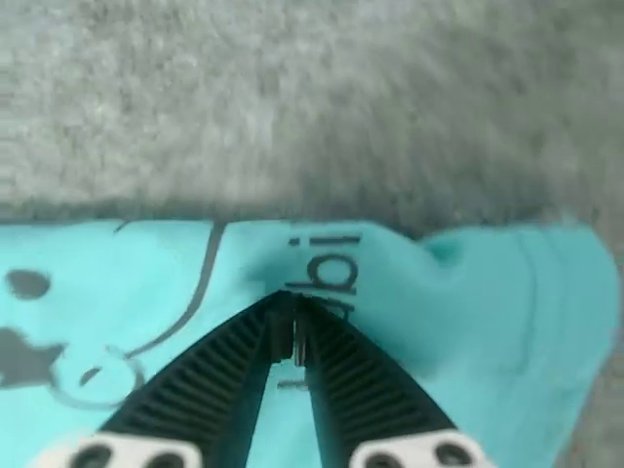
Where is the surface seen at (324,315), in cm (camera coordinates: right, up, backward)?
(0.1, -2.2, -11.8)

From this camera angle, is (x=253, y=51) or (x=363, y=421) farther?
(x=253, y=51)

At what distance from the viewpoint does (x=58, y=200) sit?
0.397ft

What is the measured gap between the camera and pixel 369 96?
0.112 m

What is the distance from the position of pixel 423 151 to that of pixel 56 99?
96mm

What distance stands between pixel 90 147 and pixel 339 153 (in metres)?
0.066

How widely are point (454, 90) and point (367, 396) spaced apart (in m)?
0.076

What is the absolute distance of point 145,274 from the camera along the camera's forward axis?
119 mm

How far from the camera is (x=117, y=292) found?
121 millimetres

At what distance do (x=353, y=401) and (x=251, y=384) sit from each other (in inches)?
0.95

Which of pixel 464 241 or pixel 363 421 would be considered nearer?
pixel 363 421

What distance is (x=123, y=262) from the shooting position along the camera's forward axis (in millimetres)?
118

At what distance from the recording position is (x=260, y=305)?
119mm

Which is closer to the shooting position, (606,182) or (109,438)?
(109,438)

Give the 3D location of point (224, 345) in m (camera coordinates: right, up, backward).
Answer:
(-0.023, -0.026, -0.105)

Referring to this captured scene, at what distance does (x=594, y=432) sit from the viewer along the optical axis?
14.1 centimetres

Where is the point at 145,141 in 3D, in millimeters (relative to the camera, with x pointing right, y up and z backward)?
(-46, 24, -116)

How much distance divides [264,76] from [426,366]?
8.9 cm

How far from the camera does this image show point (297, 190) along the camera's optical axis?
4.70 inches

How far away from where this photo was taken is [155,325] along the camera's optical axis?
0.124 metres

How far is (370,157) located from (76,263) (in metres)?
0.084
